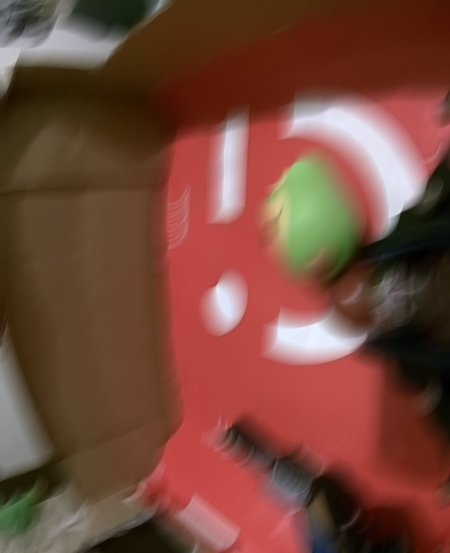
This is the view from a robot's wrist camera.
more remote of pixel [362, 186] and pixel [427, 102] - pixel [362, 186]
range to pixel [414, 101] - 0.097m
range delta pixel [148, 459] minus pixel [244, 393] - 0.070m
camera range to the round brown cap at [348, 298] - 0.107m
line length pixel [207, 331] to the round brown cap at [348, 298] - 0.132m
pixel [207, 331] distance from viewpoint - 0.221m
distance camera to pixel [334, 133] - 0.129m
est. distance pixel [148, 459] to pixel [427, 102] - 0.349m
